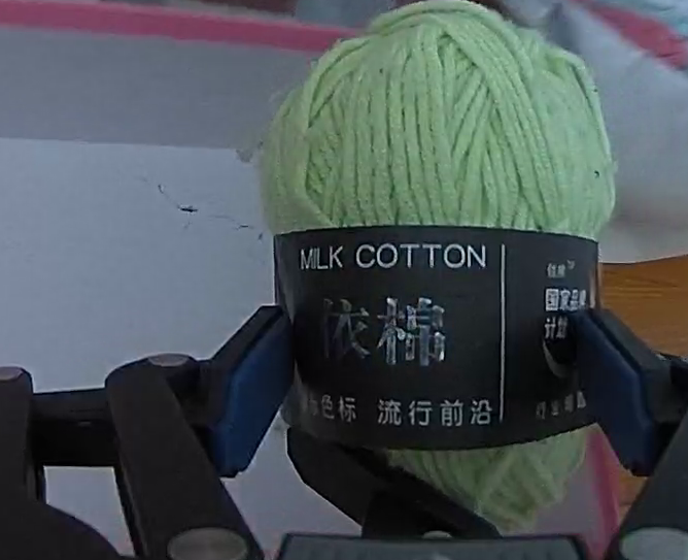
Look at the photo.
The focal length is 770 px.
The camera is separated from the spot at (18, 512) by 6.9 cm.
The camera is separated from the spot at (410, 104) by 14.4 cm.
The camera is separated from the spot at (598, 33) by 29.3 cm.
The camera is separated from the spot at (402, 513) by 14.0 cm.
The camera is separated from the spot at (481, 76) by 14.5 cm.
